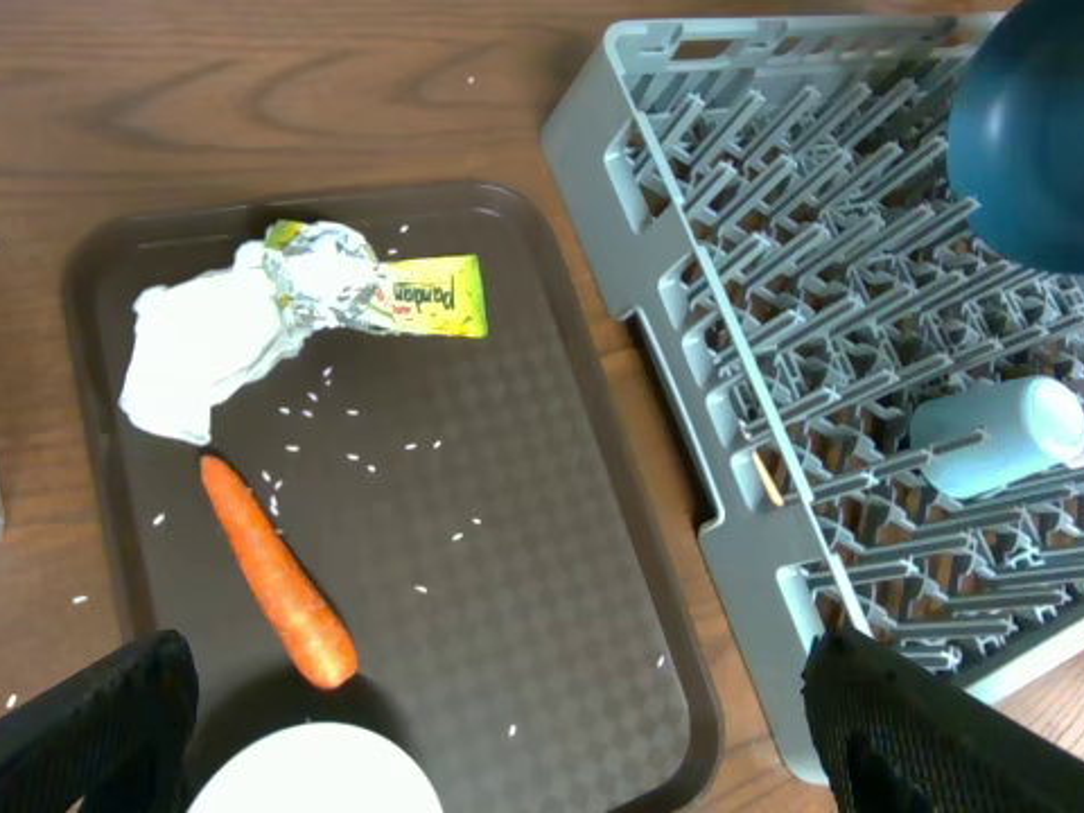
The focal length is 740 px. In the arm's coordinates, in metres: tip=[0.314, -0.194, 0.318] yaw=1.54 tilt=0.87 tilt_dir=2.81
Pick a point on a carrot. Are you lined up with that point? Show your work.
Carrot: pixel (306, 622)
Spot straight below the gripper: (295, 681)
Offset right in the image ≈ 0.000 m
Offset up in the image ≈ 0.028 m
Image right, in the arm's axes = (cos(yaw), sin(yaw)) = (cos(1.54), sin(1.54)) = (0.031, 1.000)
Image up, in the arm's axes = (-sin(yaw), cos(yaw)) = (-1.000, 0.031)
Move = offset right · image right + offset up · image up = 0.000 · (0.031, 1.000) + 0.028 · (-1.000, 0.031) = (-0.028, 0.001) m
New position = tip + move = (0.314, -0.194) + (-0.028, 0.001) = (0.286, -0.193) m
Distance to move = √((-0.028)² + 0.001²) = 0.028 m
Lined up (within 0.02 m)? 0.028 ≥ 0.02, so no
